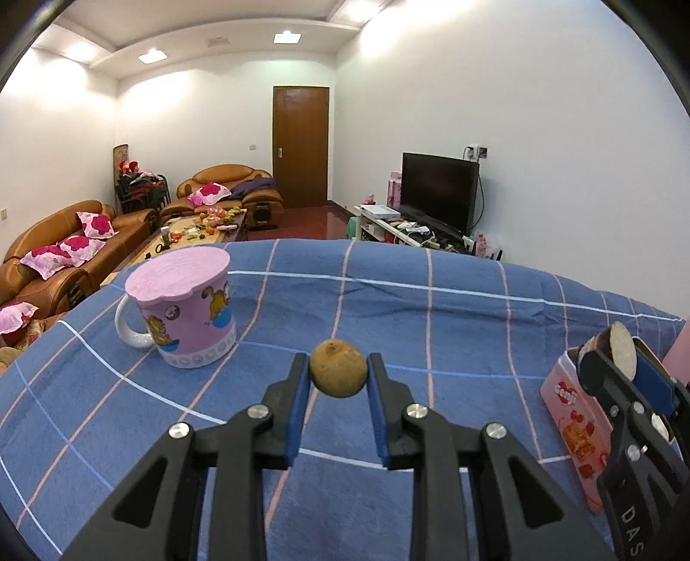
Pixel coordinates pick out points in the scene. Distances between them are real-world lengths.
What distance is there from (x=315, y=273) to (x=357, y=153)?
3.218 meters

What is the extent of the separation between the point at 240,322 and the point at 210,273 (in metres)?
0.090

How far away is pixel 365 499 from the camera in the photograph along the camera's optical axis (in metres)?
0.120

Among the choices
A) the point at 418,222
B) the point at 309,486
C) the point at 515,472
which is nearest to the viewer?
the point at 515,472

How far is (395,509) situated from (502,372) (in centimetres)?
16.1

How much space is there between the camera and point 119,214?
2.653 m

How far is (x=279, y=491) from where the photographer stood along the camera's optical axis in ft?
0.399

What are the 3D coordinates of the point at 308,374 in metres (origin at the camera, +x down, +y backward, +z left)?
(0.034, -0.108, 0.012)

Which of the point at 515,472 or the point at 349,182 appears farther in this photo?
the point at 349,182

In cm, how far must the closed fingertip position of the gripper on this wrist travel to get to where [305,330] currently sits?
12.8

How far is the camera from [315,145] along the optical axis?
3.715 meters

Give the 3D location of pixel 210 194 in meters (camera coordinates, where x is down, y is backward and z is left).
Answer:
(-1.224, -2.794, 1.545)

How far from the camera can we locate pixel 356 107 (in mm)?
2763

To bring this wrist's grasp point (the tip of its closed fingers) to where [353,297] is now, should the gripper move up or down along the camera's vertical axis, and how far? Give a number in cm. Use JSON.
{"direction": "up", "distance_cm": 3.3}

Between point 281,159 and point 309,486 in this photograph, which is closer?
point 309,486

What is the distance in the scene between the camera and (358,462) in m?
0.143

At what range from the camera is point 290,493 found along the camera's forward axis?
0.122 meters

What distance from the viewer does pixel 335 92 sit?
3.317m

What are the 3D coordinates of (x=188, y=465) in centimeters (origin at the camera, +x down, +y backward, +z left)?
(4.5, -5.1, 4.0)

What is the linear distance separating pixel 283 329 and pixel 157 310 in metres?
0.125

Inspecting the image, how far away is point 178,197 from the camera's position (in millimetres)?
3000

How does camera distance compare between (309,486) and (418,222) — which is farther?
(418,222)

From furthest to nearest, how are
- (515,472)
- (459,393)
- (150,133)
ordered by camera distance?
(150,133) > (459,393) > (515,472)

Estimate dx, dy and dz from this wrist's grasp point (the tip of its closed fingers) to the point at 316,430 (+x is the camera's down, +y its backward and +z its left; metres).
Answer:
(0.057, -0.032, 0.014)

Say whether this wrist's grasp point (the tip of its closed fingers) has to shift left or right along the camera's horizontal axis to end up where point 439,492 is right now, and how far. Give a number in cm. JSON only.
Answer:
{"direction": "right", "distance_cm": 2.3}

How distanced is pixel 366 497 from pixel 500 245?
5.047 ft

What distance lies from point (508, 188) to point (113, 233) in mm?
3413
